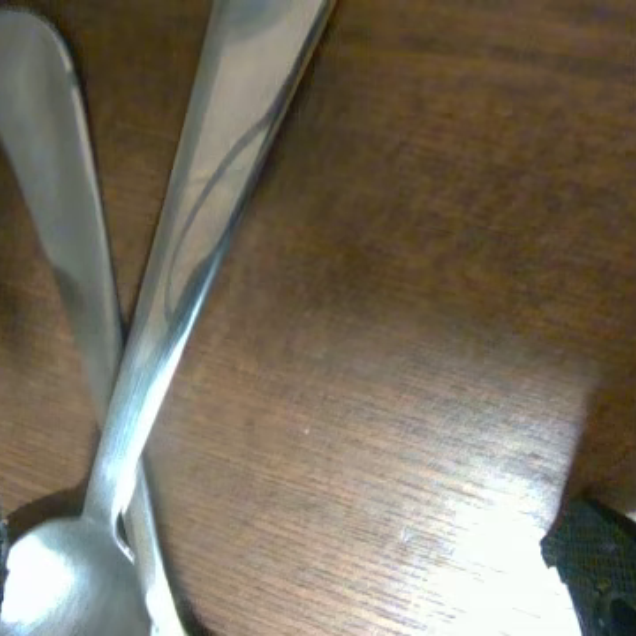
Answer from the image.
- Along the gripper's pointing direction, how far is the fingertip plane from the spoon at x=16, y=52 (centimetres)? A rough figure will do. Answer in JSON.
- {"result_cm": 3}
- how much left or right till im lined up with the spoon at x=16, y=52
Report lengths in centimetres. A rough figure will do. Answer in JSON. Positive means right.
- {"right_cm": -4}
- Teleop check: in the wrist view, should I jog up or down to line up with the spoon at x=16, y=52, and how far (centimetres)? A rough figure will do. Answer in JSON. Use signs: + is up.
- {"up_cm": 7}
